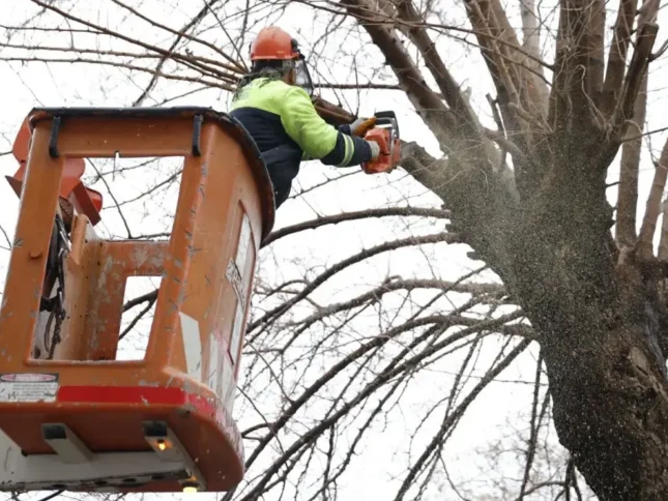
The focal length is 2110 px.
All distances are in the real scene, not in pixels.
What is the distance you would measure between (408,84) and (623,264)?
1552mm

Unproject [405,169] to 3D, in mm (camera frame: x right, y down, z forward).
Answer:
(370, -421, 10928)

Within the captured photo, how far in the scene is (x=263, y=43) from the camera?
962 centimetres

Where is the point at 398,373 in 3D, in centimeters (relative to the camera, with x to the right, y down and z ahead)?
(33, 64, 1092)

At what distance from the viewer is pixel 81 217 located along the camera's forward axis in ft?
24.8

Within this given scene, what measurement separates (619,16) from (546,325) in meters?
1.44

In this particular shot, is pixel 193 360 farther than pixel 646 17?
No

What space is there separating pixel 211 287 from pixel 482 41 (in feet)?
13.7

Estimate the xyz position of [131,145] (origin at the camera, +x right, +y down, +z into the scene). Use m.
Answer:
(-0.65, -0.33, 6.73)

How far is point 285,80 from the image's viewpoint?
9627 mm

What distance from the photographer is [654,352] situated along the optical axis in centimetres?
948

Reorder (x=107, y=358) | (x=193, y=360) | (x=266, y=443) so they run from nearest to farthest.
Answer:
(x=193, y=360) → (x=107, y=358) → (x=266, y=443)

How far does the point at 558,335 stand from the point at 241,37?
2.76 m

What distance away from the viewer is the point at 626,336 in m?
9.24

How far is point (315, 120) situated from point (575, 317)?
149cm

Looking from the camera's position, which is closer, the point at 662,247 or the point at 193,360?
the point at 193,360

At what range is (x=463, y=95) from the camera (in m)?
10.7

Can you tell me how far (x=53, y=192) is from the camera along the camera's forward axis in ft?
21.5

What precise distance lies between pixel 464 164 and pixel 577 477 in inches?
114

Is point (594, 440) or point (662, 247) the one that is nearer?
point (594, 440)

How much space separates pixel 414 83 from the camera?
1083 cm

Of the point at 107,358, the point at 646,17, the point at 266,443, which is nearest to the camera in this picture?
the point at 107,358

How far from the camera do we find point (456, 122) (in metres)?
10.7
